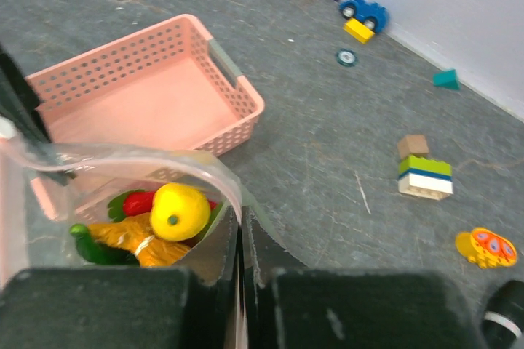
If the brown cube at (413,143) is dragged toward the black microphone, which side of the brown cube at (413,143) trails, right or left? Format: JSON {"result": "left"}
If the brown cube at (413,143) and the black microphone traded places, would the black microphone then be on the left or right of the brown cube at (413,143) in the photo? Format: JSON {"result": "left"}
